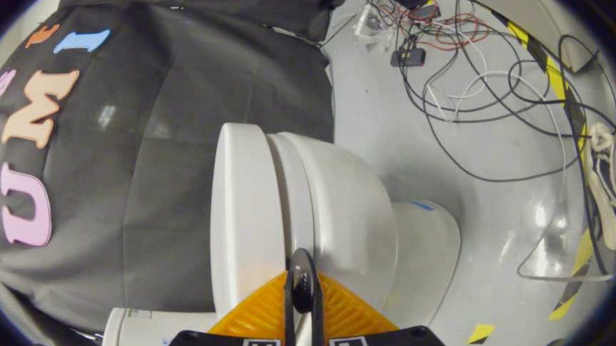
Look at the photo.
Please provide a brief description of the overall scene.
A toilet stands on a shiny floor beside a dark sheet decorated with colourful letters. Loose cables lie on the floor, and striped hazard tape runs near the edge. Part of a gripper is visible at the bottom of the view.
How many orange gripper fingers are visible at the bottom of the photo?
Two fingers
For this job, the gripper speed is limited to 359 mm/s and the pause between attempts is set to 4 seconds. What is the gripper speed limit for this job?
359 mm/s
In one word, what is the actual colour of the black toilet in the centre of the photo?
White
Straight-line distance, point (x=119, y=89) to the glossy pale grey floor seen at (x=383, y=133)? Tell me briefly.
Looks like 0.859m.
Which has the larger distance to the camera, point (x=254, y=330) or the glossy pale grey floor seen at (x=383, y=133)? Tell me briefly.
The glossy pale grey floor seen at (x=383, y=133), it's more distant.
